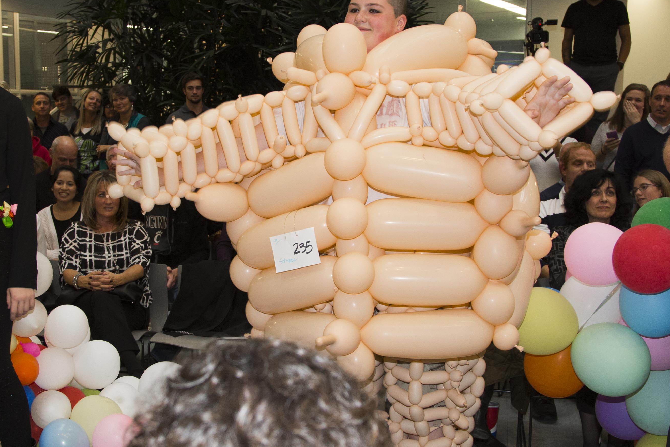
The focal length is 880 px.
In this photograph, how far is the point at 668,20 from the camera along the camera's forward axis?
7.78m

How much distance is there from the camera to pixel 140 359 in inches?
165

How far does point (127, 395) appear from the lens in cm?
303

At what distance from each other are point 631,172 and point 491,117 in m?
3.11

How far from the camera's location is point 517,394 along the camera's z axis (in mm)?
3646

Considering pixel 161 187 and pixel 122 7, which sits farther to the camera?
pixel 122 7

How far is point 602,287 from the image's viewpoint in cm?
310

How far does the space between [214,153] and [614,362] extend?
1400mm

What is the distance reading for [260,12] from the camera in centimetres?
608

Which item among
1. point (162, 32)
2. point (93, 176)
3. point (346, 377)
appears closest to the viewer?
point (346, 377)

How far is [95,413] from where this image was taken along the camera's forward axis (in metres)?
2.89

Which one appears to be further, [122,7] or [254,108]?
[122,7]

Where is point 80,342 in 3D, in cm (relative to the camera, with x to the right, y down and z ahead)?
(-97, 45, 328)

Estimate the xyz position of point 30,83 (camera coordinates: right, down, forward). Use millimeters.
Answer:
(-3308, -1525, 9264)

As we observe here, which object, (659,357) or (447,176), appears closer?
(447,176)

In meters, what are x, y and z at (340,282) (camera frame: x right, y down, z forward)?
(0.01, 0.14, 2.14)

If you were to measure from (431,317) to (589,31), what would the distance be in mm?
4901

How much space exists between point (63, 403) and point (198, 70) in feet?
11.8

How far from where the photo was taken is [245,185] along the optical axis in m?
2.39

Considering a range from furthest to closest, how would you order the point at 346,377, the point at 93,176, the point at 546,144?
the point at 93,176
the point at 546,144
the point at 346,377

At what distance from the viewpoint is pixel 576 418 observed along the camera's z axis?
13.9 feet

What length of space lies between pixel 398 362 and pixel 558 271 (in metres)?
1.66

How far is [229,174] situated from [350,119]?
0.34 meters
